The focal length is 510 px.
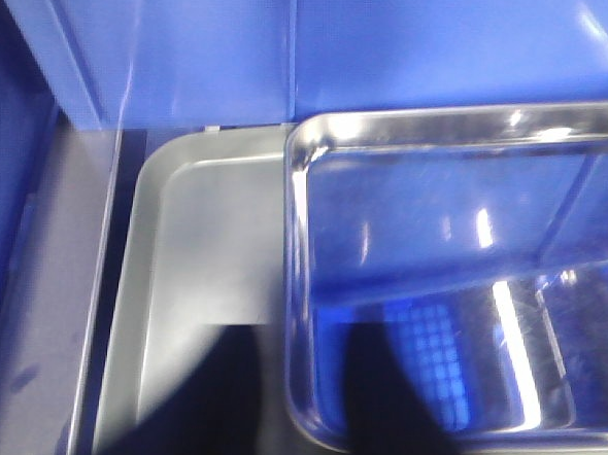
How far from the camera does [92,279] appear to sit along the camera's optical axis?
24.6cm

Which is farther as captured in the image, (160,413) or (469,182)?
(469,182)

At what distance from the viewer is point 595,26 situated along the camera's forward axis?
0.871 feet

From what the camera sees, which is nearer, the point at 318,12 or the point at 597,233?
the point at 318,12

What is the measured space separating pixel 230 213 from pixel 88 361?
0.355 feet

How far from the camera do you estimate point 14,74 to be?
24.8 centimetres

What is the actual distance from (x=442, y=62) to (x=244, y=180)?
0.129 meters

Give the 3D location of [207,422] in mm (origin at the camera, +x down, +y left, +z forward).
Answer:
(29, 15, 78)

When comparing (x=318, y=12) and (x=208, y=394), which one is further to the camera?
(x=318, y=12)

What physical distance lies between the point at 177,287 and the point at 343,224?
9.5 centimetres

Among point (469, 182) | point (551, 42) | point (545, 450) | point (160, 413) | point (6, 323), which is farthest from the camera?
point (469, 182)

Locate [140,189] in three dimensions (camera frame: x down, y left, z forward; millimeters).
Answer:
(-21, 91, 283)

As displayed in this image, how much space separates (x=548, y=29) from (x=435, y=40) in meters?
0.058

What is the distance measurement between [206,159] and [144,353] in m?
0.124

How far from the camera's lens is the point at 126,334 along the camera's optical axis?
22.7 centimetres

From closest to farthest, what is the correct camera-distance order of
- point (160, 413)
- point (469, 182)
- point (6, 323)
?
point (160, 413), point (6, 323), point (469, 182)

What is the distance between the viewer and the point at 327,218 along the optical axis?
284 millimetres

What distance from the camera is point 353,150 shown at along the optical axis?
0.306 meters

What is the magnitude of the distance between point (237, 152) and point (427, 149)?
11.6 centimetres

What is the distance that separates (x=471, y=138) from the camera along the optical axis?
1.021ft

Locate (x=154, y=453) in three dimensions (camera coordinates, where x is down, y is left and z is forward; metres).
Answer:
(0.029, 0.019, 0.067)

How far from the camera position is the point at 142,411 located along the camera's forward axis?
0.221 metres

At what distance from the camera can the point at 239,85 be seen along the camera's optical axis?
0.268 m
